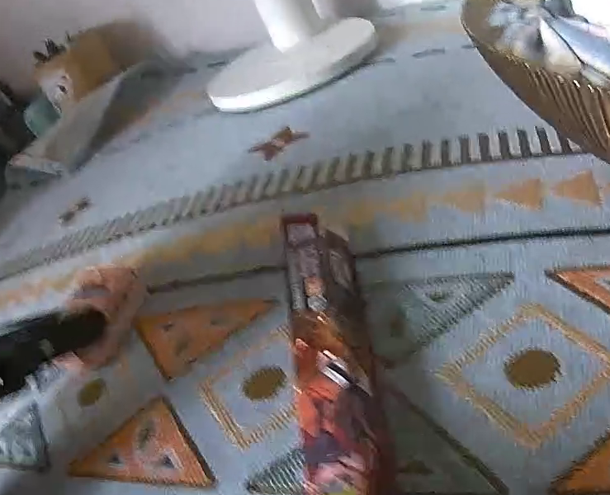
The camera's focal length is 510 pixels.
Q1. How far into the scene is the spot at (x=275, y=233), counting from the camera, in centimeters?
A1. Looks like 25.6 centimeters.

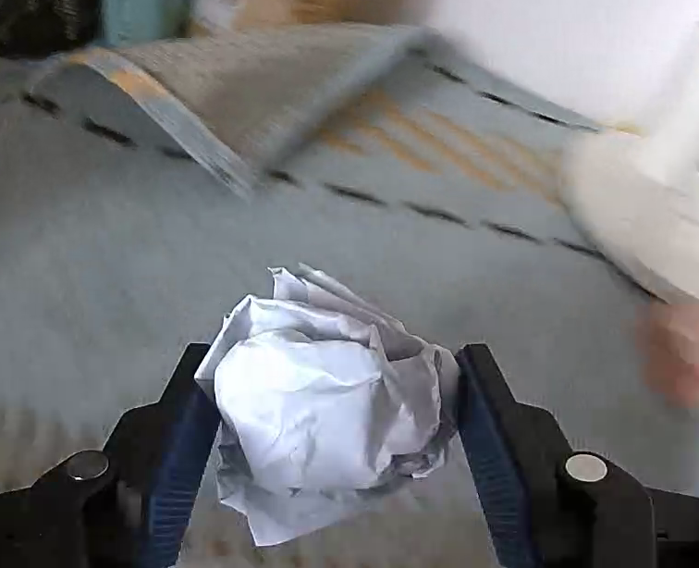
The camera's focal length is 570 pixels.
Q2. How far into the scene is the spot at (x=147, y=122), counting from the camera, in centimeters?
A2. Looks like 24.6 centimeters.

